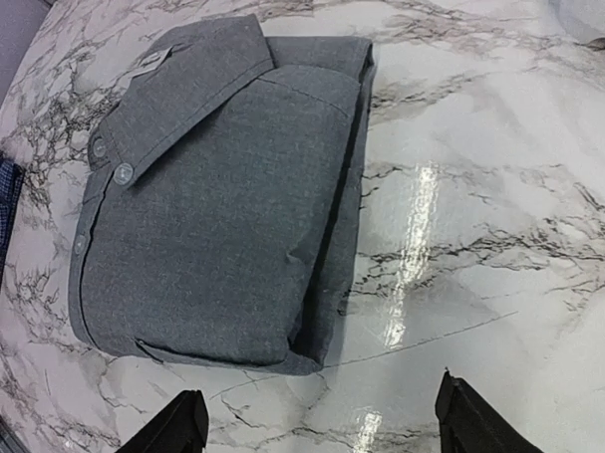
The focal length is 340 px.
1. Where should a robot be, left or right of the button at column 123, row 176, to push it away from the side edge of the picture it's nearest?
Left.
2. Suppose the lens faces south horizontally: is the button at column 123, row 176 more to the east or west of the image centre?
East.
